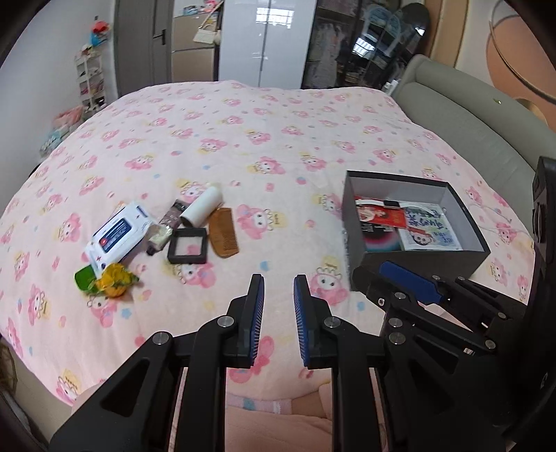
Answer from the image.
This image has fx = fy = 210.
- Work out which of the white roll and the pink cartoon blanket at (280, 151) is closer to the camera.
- The white roll.
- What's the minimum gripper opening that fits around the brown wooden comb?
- Approximately 5.0 cm.
